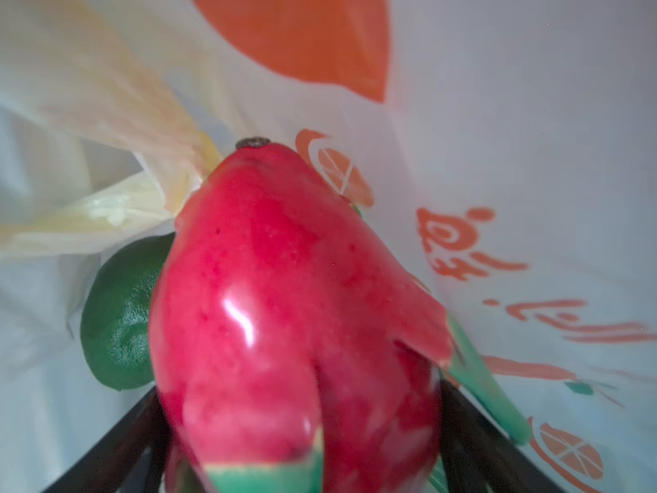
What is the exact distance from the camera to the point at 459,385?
0.094 metres

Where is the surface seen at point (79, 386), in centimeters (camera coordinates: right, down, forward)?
(-16.4, 8.6, 17.0)

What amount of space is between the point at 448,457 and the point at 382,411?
0.119ft

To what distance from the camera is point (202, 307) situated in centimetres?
6.7

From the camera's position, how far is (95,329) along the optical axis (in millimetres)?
129

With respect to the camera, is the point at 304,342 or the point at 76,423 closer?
the point at 304,342

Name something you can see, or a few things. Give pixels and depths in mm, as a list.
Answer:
- pink-red dragon fruit (281, 299): 64 mm
- green avocado (119, 325): 128 mm

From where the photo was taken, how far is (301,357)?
63 mm

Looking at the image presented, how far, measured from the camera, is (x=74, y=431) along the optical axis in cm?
16.4

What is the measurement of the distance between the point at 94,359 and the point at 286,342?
0.430 ft

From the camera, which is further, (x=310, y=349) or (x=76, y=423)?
(x=76, y=423)

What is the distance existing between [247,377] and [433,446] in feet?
0.198

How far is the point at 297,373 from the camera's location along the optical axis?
0.203ft

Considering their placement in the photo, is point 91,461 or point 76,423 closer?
point 91,461

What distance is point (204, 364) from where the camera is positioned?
0.065m

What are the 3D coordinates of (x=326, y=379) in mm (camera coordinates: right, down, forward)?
(-1, 29, 65)

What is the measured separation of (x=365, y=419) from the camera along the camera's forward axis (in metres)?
0.069

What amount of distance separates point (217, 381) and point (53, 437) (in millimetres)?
194
